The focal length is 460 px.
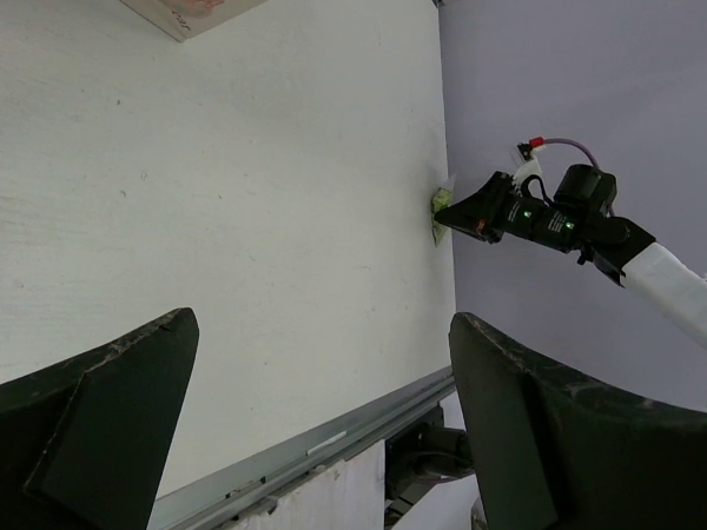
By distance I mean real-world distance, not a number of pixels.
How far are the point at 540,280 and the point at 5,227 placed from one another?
79.4 cm

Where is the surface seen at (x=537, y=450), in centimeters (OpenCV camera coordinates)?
(3.3, 3.3, 8.3)

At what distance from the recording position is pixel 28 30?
23.2 centimetres

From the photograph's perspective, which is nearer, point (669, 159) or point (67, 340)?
point (67, 340)

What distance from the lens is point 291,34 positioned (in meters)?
0.442

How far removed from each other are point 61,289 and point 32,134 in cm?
8.1

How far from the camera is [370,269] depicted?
0.555 meters

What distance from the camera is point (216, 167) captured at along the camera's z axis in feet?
1.126

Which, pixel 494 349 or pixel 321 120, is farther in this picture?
pixel 321 120

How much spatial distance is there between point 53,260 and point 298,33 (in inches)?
13.05

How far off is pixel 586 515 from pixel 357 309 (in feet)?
1.485

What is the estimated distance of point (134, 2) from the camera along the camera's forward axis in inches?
11.04

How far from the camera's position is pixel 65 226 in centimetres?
24.2

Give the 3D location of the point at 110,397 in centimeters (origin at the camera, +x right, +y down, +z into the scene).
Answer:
(-5.0, 2.7, 9.3)

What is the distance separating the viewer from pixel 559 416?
0.076m

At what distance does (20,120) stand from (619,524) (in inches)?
11.12

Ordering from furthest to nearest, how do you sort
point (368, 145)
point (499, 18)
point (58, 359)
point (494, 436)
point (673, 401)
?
point (499, 18) → point (673, 401) → point (368, 145) → point (58, 359) → point (494, 436)

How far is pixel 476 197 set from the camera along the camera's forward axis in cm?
70.5

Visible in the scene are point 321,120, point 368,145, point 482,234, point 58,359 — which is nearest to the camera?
point 58,359

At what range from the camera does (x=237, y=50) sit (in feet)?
1.222

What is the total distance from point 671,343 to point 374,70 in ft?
2.032

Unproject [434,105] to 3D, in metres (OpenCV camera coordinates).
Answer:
(0.140, -0.278, 0.810)
